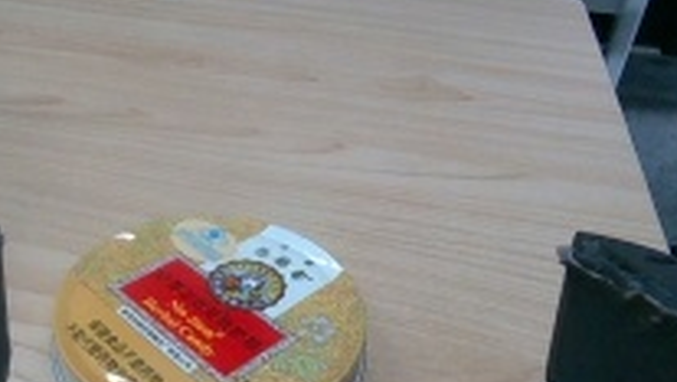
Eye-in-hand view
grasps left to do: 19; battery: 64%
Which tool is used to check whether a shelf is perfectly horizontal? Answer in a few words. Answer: A spirit level
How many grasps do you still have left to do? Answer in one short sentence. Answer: I have 19 grasps left to do.
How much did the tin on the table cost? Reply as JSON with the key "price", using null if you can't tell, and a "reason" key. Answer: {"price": null, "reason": "The photo doesn't show what it cost."}
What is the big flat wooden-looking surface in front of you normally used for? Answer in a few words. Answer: Working or putting things on
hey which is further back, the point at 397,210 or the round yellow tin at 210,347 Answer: The point at 397,210.
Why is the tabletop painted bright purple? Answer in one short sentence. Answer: The tabletop isn't purple; it's a light wood colour.
